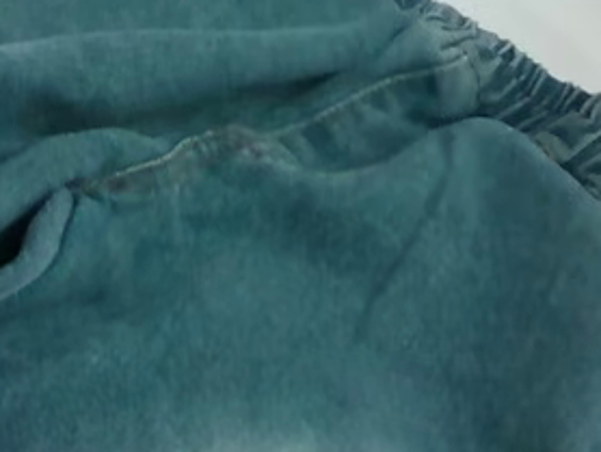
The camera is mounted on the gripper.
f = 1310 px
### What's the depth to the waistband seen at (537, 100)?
About 51.7 centimeters.

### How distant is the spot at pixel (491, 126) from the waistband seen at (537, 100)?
I'd say 7.2 centimeters.

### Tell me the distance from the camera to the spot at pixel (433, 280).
Its depth is about 41.1 centimeters.

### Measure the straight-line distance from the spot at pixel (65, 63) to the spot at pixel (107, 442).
roughly 10.2 centimeters

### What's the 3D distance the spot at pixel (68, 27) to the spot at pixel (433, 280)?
Estimated: 13.5 centimeters.

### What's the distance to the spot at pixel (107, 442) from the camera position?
Roughly 30.0 centimeters from the viewpoint.

